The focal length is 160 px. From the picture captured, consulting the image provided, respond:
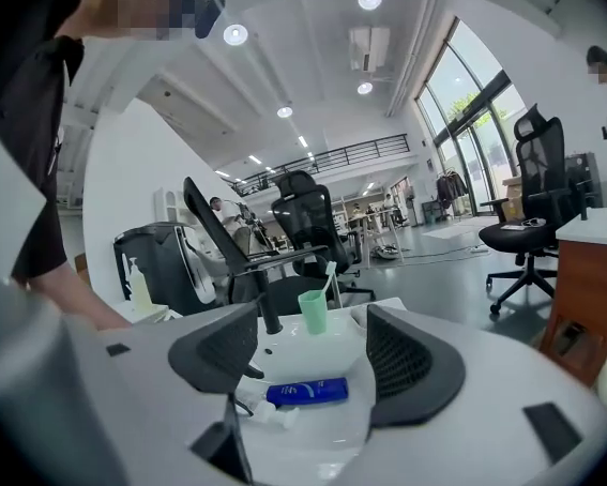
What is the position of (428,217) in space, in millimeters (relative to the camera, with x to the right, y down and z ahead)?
(4194, -773, 4509)

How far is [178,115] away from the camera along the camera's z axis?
383.0cm

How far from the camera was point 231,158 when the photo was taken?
630.0cm

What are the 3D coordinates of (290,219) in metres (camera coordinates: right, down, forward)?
(-0.094, -0.167, 1.164)

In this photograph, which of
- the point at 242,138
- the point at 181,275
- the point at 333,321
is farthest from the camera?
the point at 242,138

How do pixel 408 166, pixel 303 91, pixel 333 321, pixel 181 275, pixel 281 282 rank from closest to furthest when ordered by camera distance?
pixel 333 321
pixel 281 282
pixel 181 275
pixel 303 91
pixel 408 166

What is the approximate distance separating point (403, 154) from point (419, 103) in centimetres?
189.9

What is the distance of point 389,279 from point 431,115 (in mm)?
5491

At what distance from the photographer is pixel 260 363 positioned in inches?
13.76

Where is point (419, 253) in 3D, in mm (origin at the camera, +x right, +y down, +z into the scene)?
(1742, 184, 2122)

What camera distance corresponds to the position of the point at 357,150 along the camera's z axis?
5254 mm

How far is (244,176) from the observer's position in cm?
698.5

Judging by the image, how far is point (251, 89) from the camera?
3952 millimetres

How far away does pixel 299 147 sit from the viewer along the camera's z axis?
6.009 m

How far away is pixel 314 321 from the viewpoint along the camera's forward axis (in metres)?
0.360

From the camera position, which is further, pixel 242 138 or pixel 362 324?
pixel 242 138

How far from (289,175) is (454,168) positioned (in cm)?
516.7

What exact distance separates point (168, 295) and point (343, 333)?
1.352 metres

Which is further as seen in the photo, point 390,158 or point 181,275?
point 390,158

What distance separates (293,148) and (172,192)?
17.359 feet

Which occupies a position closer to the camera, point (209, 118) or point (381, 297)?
point (381, 297)

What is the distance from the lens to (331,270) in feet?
1.164

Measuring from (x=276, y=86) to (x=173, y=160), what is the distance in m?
4.326
